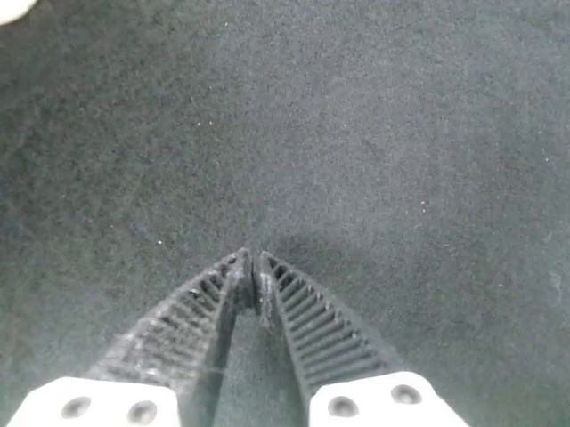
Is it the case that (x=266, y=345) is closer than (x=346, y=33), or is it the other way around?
(x=266, y=345)

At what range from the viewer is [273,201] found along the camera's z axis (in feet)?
0.459

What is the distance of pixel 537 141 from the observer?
155 mm

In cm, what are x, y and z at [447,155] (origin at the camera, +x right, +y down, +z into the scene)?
(6.2, -1.9, 15.0)

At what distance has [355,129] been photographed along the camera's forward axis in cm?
14.8

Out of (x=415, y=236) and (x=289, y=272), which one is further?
(x=415, y=236)

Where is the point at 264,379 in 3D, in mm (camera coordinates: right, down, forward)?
(-5, 54, 128)

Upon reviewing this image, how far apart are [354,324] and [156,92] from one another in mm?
102

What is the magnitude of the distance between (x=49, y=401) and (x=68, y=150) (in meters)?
0.088

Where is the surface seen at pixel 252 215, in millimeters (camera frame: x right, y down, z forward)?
(-9, 3, 138)

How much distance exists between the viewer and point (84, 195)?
0.133m

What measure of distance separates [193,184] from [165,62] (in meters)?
0.045

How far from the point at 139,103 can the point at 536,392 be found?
6.69 inches

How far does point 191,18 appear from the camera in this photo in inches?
5.79

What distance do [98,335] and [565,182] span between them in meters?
0.175

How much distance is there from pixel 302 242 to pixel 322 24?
0.271 ft

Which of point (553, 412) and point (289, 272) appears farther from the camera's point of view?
point (553, 412)

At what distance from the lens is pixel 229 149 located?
141mm

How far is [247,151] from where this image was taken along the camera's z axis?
142mm

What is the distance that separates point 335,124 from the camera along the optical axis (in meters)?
0.147

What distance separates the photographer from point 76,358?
0.125 meters
